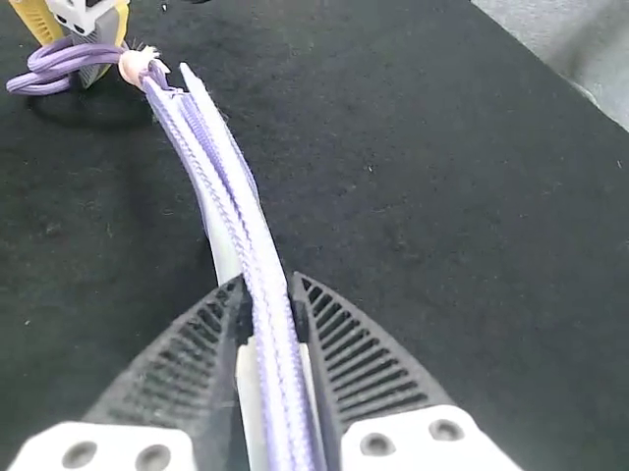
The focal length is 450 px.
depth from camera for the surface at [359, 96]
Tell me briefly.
36.1 cm from the camera.
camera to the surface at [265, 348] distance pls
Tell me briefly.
Looks like 12.0 cm.
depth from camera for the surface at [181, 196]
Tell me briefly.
Approximately 28.1 cm.
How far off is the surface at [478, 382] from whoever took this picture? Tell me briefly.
Close to 25.6 cm.
